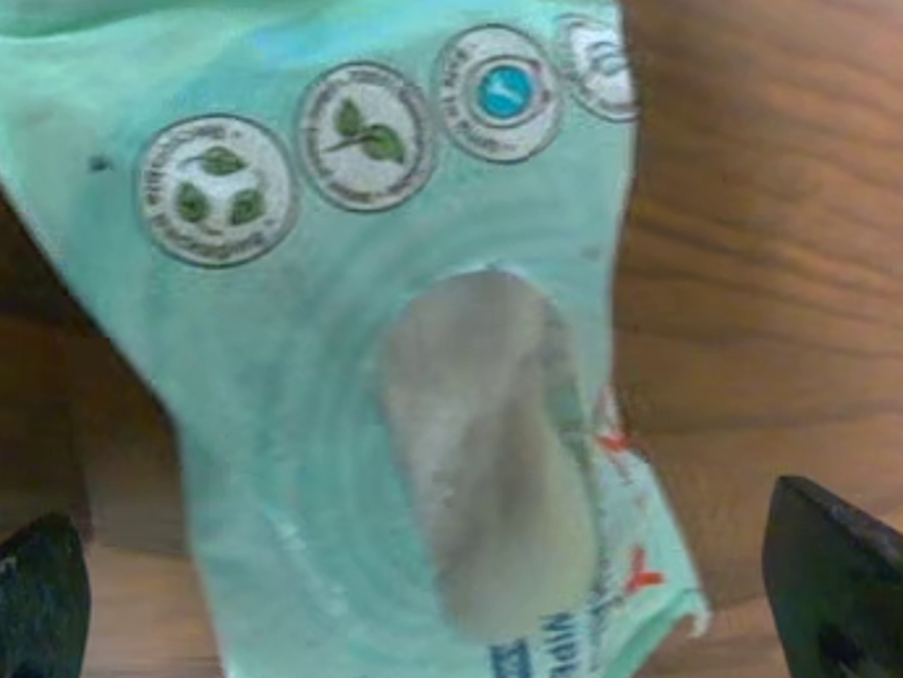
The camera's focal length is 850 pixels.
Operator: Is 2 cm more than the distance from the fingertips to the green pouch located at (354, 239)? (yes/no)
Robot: no
